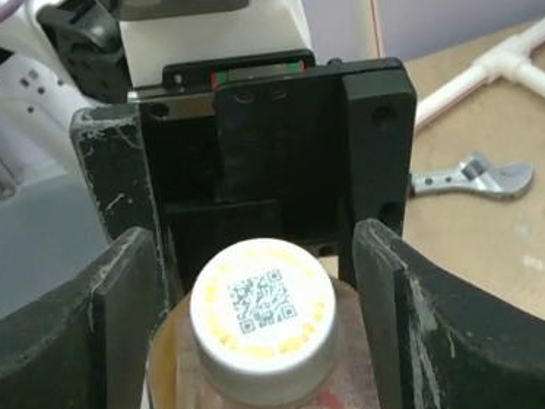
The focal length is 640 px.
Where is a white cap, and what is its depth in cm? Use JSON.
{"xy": [265, 294], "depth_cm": 13.0}
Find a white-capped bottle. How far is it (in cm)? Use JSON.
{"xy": [276, 398], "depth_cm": 12.9}
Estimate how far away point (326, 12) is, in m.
0.737
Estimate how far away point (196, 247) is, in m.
0.219
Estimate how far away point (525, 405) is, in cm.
6.3
